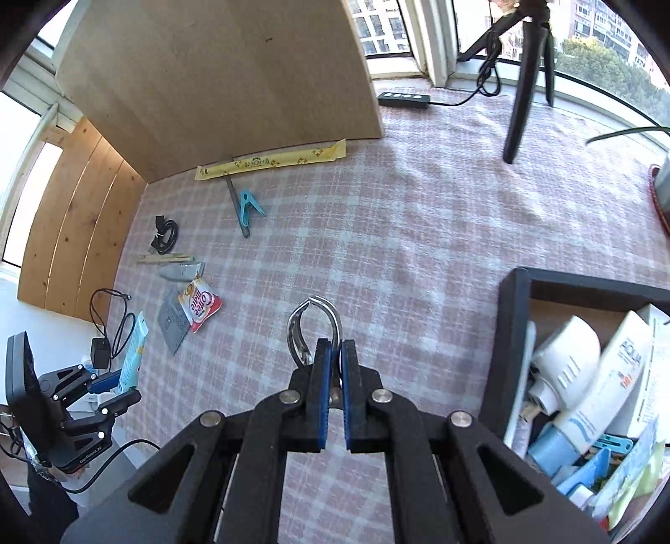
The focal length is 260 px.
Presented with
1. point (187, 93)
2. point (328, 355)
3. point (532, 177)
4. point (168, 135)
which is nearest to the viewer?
point (328, 355)

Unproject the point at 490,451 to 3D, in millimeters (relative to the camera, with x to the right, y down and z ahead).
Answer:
(39, 44, 45)

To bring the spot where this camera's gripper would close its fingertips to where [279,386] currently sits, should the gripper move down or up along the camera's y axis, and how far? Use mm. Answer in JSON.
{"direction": "down", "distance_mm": 75}

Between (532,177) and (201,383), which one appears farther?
(201,383)

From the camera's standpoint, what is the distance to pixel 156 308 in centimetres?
34.3

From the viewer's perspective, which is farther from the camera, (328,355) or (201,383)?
(201,383)

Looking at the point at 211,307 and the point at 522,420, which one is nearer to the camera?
the point at 522,420

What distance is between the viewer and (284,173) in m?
0.307

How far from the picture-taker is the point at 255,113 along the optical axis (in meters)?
0.267

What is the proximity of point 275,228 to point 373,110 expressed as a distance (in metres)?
0.174

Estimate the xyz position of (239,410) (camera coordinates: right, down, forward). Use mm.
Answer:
(-111, 152, 251)

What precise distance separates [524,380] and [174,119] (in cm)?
52.7

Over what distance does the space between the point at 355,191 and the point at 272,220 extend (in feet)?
0.338

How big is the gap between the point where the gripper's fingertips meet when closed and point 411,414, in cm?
6.9

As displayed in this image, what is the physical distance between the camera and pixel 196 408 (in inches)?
10.74

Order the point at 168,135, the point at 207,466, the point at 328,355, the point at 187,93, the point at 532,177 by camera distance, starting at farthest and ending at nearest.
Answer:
the point at 168,135 > the point at 187,93 > the point at 532,177 > the point at 328,355 > the point at 207,466

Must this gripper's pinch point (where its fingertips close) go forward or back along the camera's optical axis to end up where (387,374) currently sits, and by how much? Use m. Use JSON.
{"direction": "forward", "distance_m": 0.081}

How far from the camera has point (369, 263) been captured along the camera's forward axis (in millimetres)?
240

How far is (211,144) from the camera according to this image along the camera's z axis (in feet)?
1.087

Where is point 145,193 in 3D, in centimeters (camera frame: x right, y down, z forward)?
(-45.8, -20.2, 46.8)

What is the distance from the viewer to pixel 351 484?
191 millimetres

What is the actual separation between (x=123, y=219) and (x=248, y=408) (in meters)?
0.531

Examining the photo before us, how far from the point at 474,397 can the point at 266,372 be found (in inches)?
8.01

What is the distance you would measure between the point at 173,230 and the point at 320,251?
0.274 metres

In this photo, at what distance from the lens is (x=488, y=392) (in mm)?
165

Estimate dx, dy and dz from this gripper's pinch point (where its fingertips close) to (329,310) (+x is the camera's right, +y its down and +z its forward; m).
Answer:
(-0.005, -0.018, 0.010)

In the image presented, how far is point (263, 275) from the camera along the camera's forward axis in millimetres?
279
